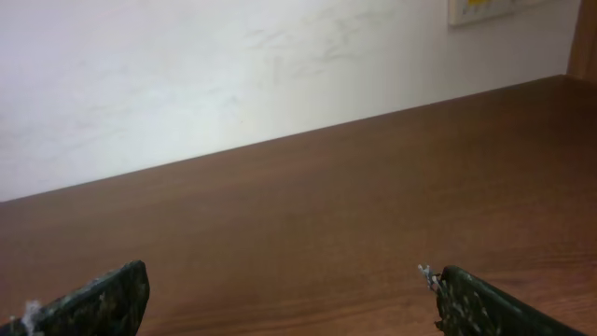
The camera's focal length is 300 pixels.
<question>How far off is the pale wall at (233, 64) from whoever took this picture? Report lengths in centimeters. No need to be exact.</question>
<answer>Depth: 56 cm.</answer>
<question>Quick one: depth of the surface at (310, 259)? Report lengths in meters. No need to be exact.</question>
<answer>It's about 0.33 m away.</answer>
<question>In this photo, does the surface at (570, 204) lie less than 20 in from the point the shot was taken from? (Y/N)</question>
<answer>Y</answer>
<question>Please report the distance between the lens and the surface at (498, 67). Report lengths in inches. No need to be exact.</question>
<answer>Depth: 23 in.</answer>
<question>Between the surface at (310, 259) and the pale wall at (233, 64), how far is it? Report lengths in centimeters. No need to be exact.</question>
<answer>Approximately 39 cm.</answer>
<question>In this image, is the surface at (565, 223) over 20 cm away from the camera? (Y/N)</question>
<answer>Y</answer>
